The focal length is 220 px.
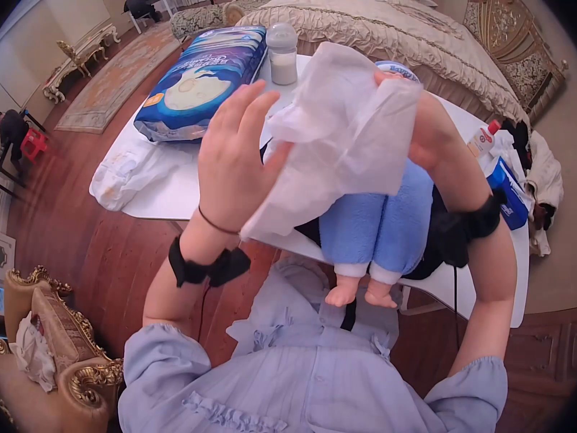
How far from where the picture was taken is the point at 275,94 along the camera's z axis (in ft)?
0.635

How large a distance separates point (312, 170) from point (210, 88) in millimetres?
238

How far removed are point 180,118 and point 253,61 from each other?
22.5 cm

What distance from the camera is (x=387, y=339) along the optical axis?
39.9 centimetres

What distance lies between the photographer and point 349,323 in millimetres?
394

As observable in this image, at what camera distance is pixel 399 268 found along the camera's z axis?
28.4 cm

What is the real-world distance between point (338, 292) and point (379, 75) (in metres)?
0.268

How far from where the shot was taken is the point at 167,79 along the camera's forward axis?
363 millimetres

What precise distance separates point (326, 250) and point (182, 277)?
0.205 m

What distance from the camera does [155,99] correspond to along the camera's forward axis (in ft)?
1.116

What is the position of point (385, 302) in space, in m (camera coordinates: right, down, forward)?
(0.152, 0.133, 0.303)

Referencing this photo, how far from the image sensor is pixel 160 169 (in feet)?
1.292

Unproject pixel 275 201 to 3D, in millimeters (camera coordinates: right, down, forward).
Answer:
(-16, -19, 274)

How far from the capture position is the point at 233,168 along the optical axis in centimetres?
18.8

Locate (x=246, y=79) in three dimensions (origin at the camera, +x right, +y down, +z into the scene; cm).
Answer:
(-8.4, -28.1, 38.6)

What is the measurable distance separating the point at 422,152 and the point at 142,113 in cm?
47.2

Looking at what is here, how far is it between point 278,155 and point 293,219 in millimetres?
92

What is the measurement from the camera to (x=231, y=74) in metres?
0.353
